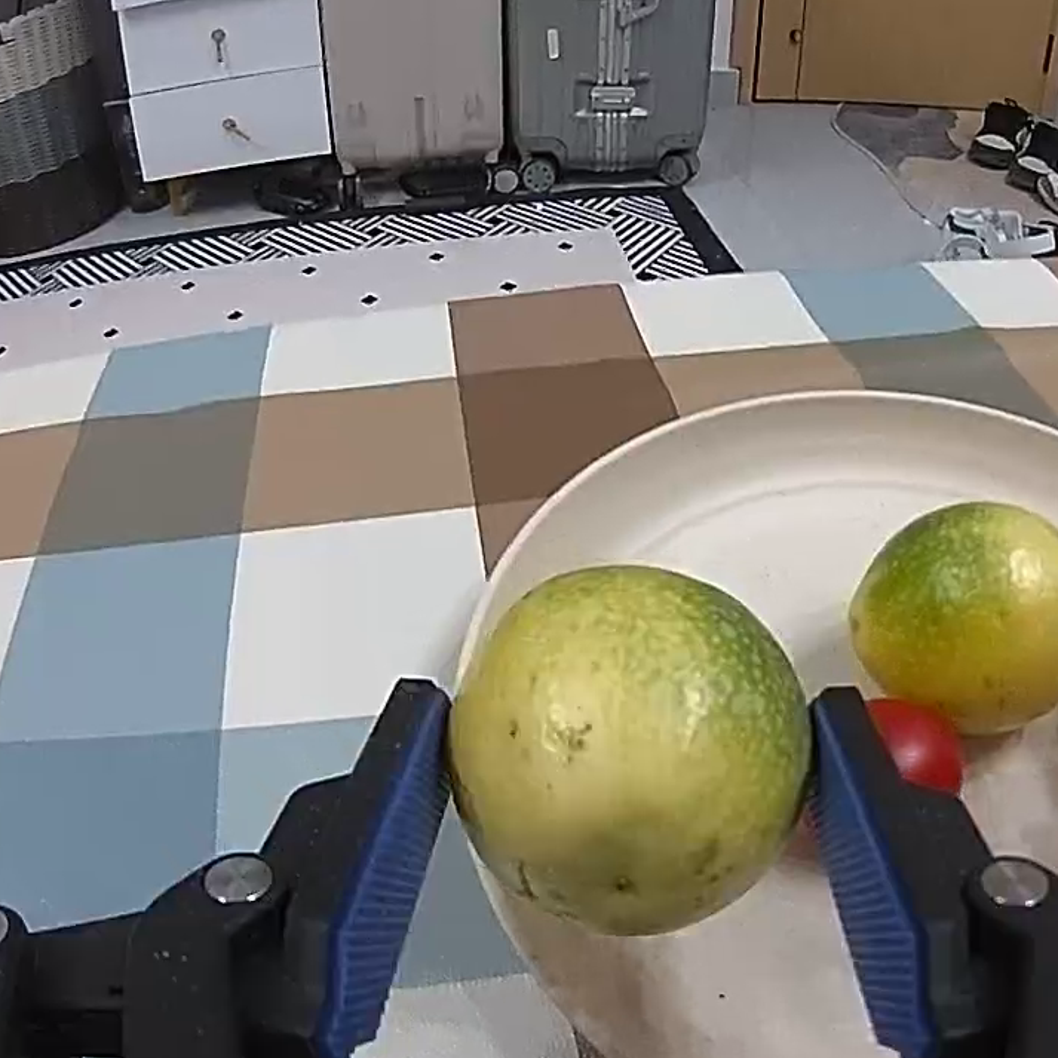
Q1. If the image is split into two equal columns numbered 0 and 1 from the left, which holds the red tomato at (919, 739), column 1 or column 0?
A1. column 1

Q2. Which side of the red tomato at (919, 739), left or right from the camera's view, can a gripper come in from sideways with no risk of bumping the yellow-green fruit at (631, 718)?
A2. right

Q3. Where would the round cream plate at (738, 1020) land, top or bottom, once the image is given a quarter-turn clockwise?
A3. bottom

